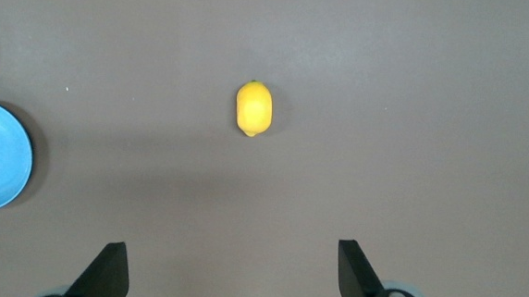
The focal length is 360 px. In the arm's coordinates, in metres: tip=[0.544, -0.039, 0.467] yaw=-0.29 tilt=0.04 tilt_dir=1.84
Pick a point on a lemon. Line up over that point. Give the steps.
Lemon: pixel (252, 99)
Where the gripper would land: (253, 133)
Offset right in the picture: about -0.001 m
Offset up in the picture: about 0.056 m
Picture right, in the arm's axes = (cos(yaw), sin(yaw)) = (cos(-0.29), sin(-0.29)) = (0.958, -0.286)
Picture up, in the arm's axes = (-sin(yaw), cos(yaw)) = (0.286, 0.958)
Move = offset right * picture right + offset up * picture up = -0.001 * (0.958, -0.286) + 0.056 * (0.286, 0.958) = (0.015, 0.054) m
New position = tip + move = (0.544, -0.039) + (0.015, 0.054) = (0.559, 0.015) m
Distance to move = sqrt(0.015^2 + 0.054^2) = 0.056 m
Already lined up (within 0.02 m)? 0.056 >= 0.02, so no
